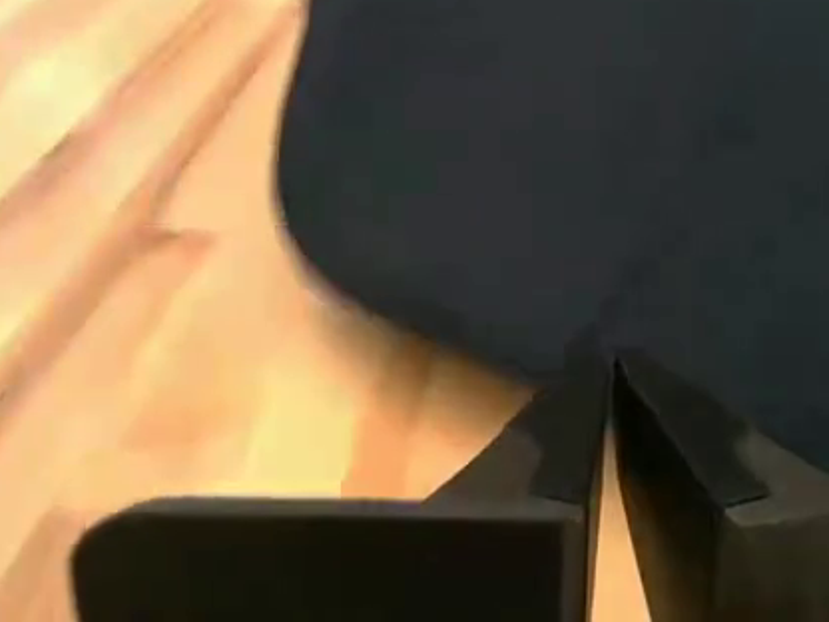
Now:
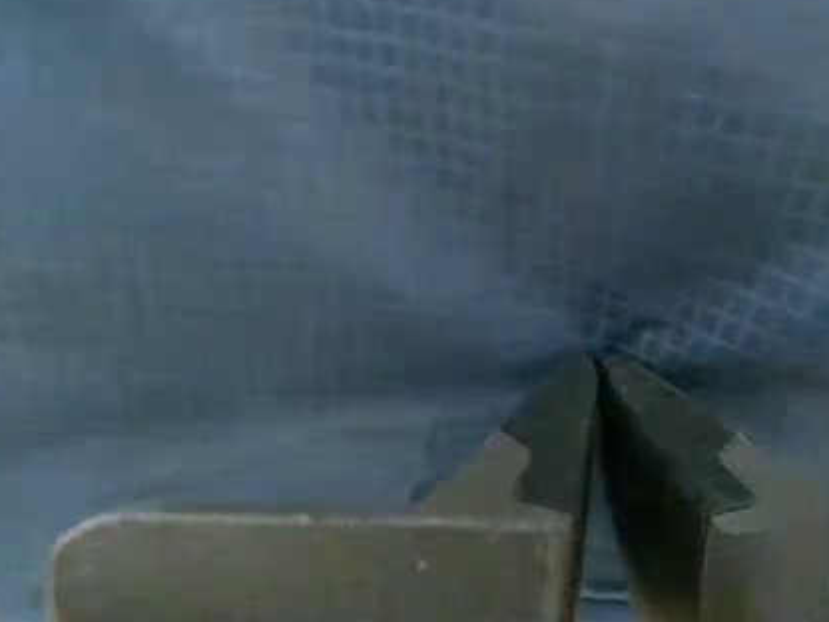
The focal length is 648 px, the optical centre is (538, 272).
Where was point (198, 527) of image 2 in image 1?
on the gripper
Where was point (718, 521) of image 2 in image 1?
on the gripper
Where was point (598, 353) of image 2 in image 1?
on the gripper
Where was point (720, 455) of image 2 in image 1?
on the gripper
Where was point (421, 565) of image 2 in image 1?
on the gripper
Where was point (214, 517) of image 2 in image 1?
on the gripper
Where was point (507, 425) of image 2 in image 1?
on the gripper
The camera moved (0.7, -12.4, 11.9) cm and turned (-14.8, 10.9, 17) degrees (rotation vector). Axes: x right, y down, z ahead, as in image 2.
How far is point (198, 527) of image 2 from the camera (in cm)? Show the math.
In image 1: it moves with the camera, so can't triangulate
Depth ≈ 3.4 cm
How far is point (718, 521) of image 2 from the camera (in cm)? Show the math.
In image 1: it moves with the camera, so can't triangulate
Depth ≈ 5.7 cm
